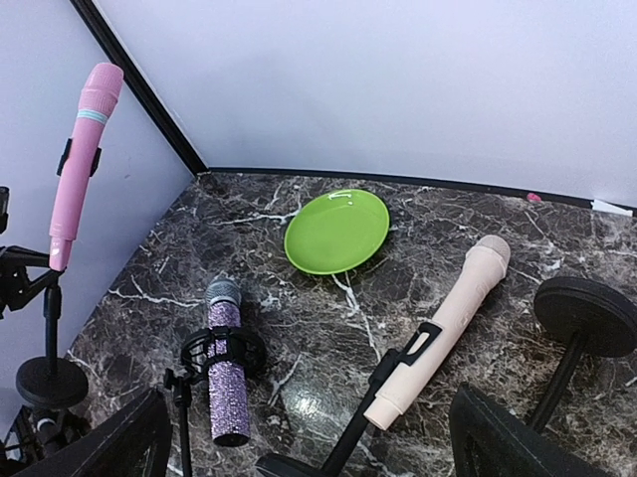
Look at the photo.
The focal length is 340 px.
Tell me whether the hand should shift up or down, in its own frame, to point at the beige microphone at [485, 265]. Down
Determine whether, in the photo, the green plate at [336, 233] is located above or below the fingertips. Above
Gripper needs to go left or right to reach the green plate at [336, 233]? Right
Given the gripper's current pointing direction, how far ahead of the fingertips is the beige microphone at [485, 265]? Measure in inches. 8 in
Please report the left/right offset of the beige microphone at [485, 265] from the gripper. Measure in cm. Right 18 cm
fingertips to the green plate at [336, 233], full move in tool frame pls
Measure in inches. Right 1 in / down 4 in / forward 15 in
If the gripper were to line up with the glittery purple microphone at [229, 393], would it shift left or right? Left
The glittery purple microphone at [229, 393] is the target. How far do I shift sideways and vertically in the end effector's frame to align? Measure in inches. Left 3 in / down 7 in
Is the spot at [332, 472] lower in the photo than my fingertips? Yes
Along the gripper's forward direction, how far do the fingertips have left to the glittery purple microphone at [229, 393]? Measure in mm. 147 mm
